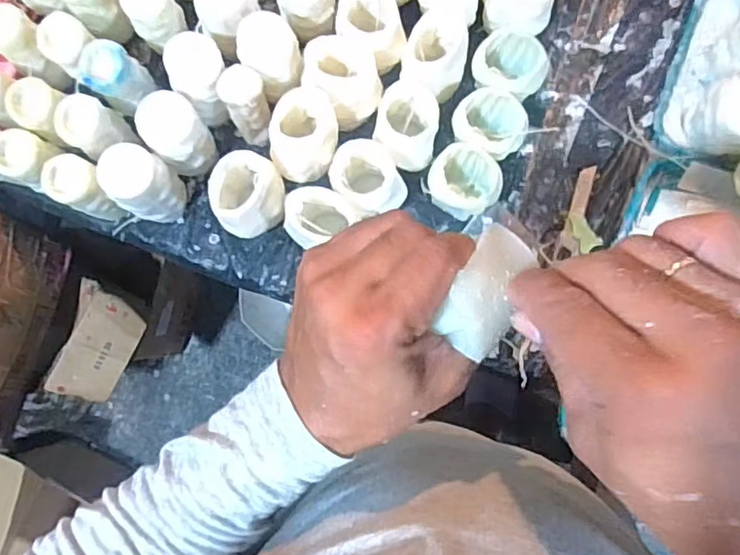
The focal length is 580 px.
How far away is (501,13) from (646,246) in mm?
512

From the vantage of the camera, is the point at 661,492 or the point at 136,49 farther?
the point at 136,49

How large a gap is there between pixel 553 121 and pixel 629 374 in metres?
0.561

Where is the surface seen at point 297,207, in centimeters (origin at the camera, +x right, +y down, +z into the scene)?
(-7.6, -7.3, 61.0)

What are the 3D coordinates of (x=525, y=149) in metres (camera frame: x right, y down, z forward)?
(0.181, -0.150, 0.684)

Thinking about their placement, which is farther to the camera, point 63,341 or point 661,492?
point 63,341

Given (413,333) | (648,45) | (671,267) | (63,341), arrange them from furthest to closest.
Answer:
(63,341) → (648,45) → (413,333) → (671,267)

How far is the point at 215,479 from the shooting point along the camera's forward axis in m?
0.282

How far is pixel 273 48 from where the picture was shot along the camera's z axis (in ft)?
2.022

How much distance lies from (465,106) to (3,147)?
490 mm

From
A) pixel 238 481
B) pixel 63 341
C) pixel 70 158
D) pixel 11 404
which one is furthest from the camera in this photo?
pixel 63 341

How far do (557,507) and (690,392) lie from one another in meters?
0.139

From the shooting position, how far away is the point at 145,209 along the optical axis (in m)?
0.621

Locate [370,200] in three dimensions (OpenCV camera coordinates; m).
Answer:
(0.001, -0.080, 0.604)

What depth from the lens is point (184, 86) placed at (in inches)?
24.27

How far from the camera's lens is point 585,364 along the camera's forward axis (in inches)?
7.81

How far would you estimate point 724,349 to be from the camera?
179 mm

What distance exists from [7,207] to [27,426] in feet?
1.718

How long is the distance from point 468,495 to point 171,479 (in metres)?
0.148

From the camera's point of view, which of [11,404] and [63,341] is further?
[63,341]

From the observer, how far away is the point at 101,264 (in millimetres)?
1011

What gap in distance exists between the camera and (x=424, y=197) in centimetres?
66.9

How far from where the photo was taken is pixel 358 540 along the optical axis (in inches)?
10.46
